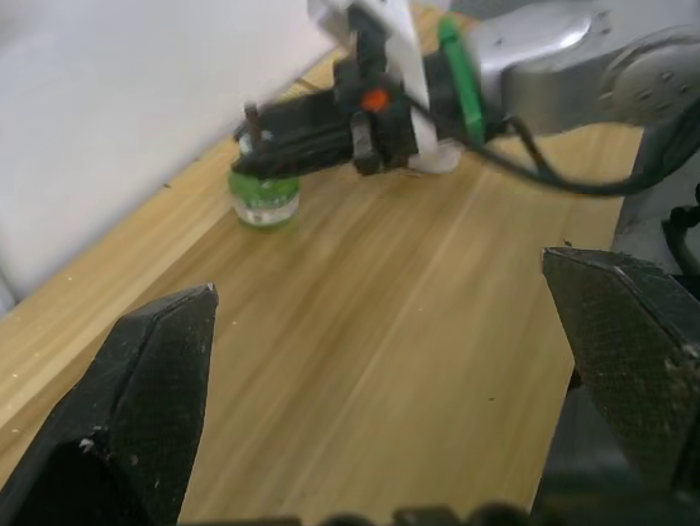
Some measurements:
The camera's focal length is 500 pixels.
In this picture, how far from the camera is the bottle at (265,197)?
About 0.300 metres.
what's the real distance the bottle at (265,197) to the spot at (599,64)
About 0.188 metres.
From where this photo was taken, how far away is the spot at (668,383)?
About 0.067 metres.
Depth estimate for the spot at (566,325), please.
About 0.102 metres.
Can you estimate how far the spot at (566,325) is from the spot at (524,484)?
About 0.167 metres.
When you look at this picture and think about how far things are from the camera, which would you say is nearer, the spot at (139,58) or the spot at (599,64)?
The spot at (599,64).
Would you say the spot at (196,198) is behind the spot at (524,484), depth-wise, from the camera's view? Return a boolean.
True
